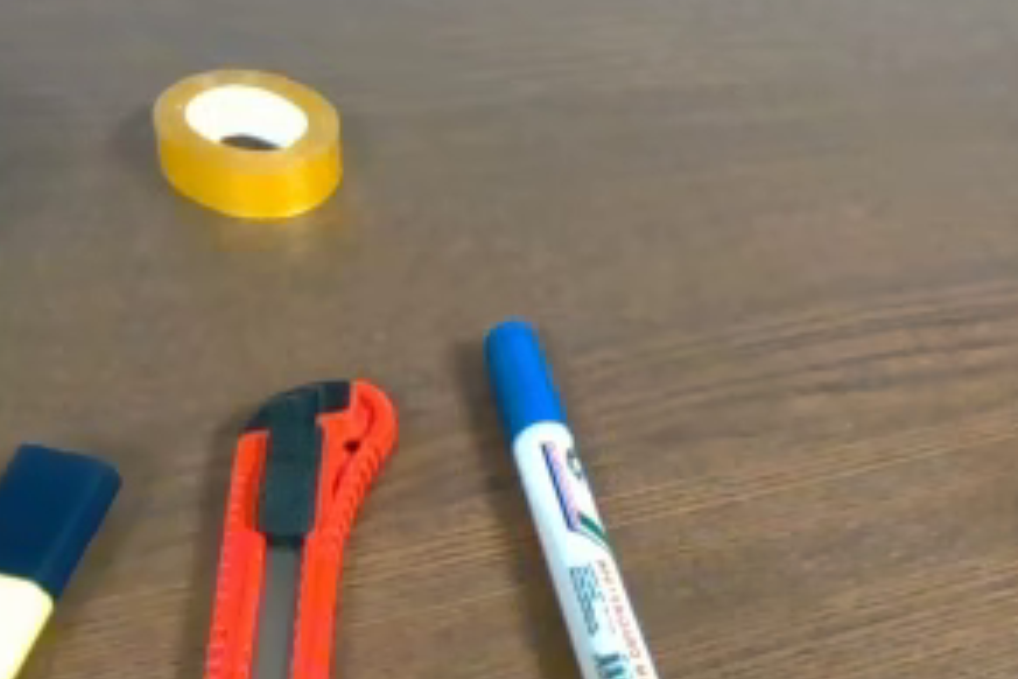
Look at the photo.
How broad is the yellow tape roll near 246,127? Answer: around 5.3 centimetres
